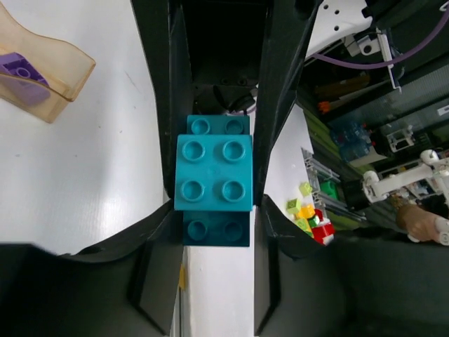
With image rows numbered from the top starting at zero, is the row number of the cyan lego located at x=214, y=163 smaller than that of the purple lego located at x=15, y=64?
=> No.
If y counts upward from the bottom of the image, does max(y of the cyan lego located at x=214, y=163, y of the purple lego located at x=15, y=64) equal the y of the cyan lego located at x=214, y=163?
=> No.
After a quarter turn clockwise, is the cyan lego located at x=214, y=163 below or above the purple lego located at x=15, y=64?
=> Below.
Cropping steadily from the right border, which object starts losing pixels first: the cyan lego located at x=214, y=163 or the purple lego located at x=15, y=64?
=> The cyan lego.
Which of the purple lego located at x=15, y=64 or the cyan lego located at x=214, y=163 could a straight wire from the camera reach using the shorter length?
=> The cyan lego.
